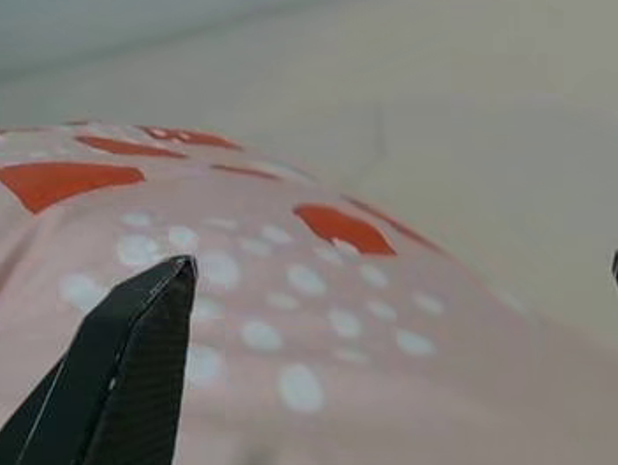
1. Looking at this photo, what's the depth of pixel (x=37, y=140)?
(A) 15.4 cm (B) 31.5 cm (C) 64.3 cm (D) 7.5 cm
B
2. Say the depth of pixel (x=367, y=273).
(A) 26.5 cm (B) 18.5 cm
A
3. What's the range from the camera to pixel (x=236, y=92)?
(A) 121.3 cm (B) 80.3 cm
B
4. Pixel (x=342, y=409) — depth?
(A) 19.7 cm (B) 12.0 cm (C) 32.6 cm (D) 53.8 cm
A
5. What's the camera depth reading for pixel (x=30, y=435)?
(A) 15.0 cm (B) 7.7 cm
B
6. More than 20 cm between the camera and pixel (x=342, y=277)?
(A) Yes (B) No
A
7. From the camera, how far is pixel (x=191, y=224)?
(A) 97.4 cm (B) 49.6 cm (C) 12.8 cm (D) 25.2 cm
D
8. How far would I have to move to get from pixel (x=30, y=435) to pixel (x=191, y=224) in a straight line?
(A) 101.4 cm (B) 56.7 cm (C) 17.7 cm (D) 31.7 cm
C
